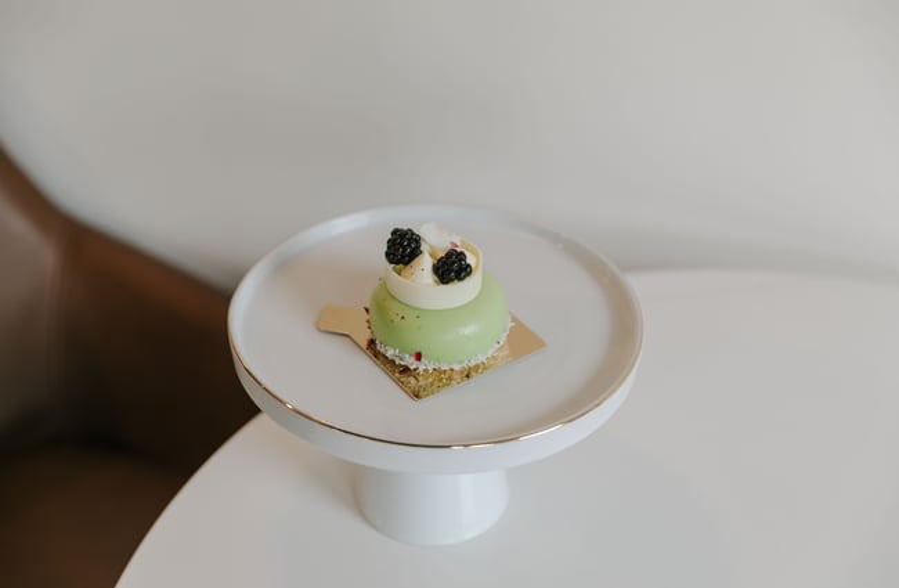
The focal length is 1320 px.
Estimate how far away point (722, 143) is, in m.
0.910
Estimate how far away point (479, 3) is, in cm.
91.0
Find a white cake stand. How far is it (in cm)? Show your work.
Pixel: (461, 422)
Opposite edges: (237, 360), (635, 372)
Size in the image = sqrt((635 - 237)^2 + (372 - 360)^2) = 398 px
True size: about 22.3 cm
Depth = focal length * true size / size in the image = 1320 * 22.3 / 398 = 74.0 cm
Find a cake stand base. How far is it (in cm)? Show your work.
Pixel: (432, 504)
Opposite edges: (357, 502), (505, 505)
Size in the image = sqrt((505 - 357)^2 + (505 - 502)^2) = 148 px
True size: about 8.6 cm
Depth = focal length * true size / size in the image = 1320 * 8.6 / 148 = 76.7 cm
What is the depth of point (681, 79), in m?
0.891
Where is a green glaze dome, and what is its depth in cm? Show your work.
Pixel: (441, 327)
Opposite edges: (372, 329), (508, 324)
Size in the image = sqrt((508 - 372)^2 + (329 - 324)^2) = 136 px
True size: about 7.4 cm
Depth = focal length * true size / size in the image = 1320 * 7.4 / 136 = 71.8 cm
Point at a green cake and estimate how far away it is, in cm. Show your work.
Pixel: (436, 311)
Opposite edges: (425, 224), (447, 386)
Size in the image = sqrt((447 - 425)^2 + (386 - 224)^2) = 163 px
True size: about 8.9 cm
Depth = focal length * true size / size in the image = 1320 * 8.9 / 163 = 72.1 cm
